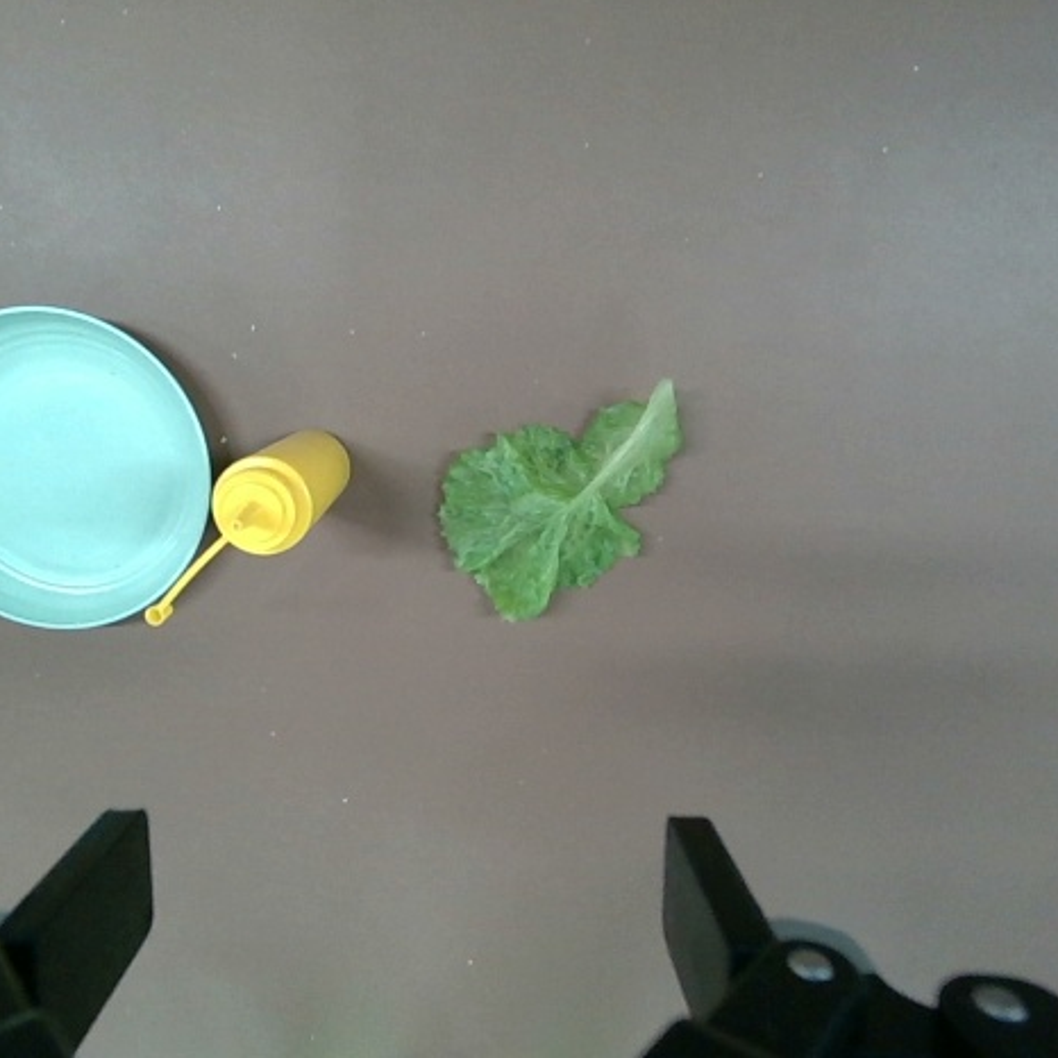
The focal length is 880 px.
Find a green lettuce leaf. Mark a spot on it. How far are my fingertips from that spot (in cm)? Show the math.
Where the fingertips would meet: pixel (415, 837), depth ~ 16.4 cm
Green lettuce leaf: pixel (557, 498), depth ~ 53.4 cm
Ahead = object depth - fingertip depth = 53.4 - 16.4 = 37.0 cm
Right of the fingertips ~ 6.1 cm
Down from the fingertips ~ -7.1 cm
Total distance = sqrt(ahead**2 + right**2 + down**2) = sqrt(37.0**2 + 6.1**2 + (-7.1)**2) = 38.2 cm
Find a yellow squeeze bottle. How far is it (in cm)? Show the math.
Position in the image: (280, 491)
Edge pixels: (216, 480), (259, 555)
Span in the image = sqrt((259 - 216)**2 + (555 - 480)**2) = 86 px
Actual span ~ 4.0 cm
Depth = focal length * actual span / span in the image = 880 * 4.0 / 86 = 40.9 cm
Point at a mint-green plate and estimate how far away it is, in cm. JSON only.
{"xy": [48, 471], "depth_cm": 55.1}
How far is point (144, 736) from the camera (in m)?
0.593
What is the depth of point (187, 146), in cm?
51.5
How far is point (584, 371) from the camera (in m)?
0.538
